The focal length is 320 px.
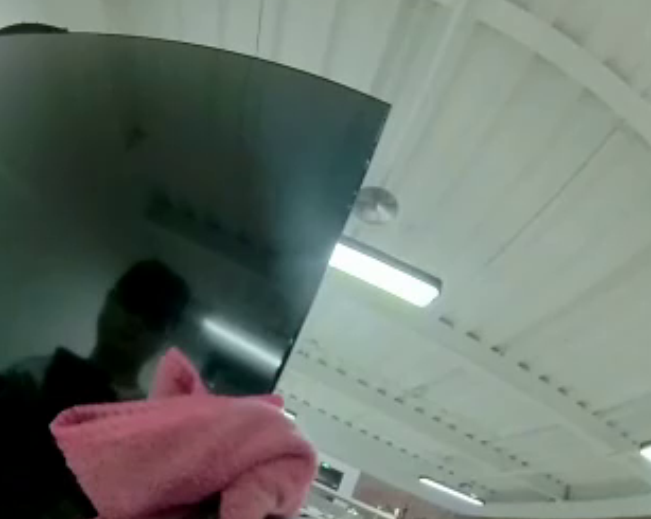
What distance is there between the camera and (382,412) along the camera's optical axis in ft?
11.463

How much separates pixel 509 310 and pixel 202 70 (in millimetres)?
2125

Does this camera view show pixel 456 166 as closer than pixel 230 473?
No

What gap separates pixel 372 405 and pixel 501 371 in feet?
5.700

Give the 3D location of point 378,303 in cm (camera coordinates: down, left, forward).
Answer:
(30.0, -37.3, 228.2)

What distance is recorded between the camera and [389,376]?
3.087 m

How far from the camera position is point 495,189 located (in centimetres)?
149.2

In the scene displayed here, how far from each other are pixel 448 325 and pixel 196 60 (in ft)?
7.529

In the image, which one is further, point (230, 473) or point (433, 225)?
point (433, 225)

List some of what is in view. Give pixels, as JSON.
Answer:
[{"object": "TV screen", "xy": [45, 219]}, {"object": "pink cloth", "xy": [194, 448]}]

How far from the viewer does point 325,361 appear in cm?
337.6

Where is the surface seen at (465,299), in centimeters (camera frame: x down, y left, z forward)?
(22.0, -88.0, 202.8)

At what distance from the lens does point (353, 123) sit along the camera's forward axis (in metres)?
0.285

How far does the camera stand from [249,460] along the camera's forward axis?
0.291 ft

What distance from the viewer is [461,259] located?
1.837 metres

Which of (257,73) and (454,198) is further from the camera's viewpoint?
(454,198)

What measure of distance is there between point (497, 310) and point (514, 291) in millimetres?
197

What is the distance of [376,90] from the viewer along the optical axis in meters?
1.356
